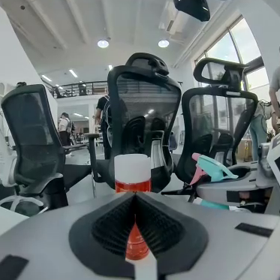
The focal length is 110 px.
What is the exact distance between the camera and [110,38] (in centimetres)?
401.2

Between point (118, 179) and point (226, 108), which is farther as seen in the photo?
point (226, 108)

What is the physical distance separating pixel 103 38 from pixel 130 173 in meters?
6.383

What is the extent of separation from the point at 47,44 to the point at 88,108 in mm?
4093

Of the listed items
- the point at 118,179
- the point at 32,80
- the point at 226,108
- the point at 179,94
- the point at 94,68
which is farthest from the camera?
the point at 94,68

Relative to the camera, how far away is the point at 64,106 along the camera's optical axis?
4.559 m

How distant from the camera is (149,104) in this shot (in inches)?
24.82

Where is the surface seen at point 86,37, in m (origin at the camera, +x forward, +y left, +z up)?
(3.711, 2.398, 4.667)

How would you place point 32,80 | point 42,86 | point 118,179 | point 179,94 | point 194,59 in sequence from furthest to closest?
1. point 194,59
2. point 32,80
3. point 179,94
4. point 42,86
5. point 118,179

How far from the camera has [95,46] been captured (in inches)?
165.79

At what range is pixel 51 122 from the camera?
474 mm

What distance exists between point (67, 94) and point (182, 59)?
588.0cm

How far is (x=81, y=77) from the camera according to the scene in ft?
16.030

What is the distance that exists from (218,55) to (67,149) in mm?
5395

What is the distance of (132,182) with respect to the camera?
15.9 centimetres

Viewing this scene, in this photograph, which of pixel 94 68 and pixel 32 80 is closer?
pixel 32 80

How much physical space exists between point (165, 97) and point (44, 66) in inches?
283.06

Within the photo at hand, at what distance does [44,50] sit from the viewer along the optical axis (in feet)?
12.018

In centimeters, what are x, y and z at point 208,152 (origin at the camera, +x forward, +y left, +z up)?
(70.2, -45.5, -8.8)

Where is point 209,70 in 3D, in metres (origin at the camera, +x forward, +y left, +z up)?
(0.509, -0.388, 0.375)

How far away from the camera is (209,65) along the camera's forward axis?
0.490 meters

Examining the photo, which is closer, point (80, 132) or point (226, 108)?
point (226, 108)

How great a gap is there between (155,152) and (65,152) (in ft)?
1.668
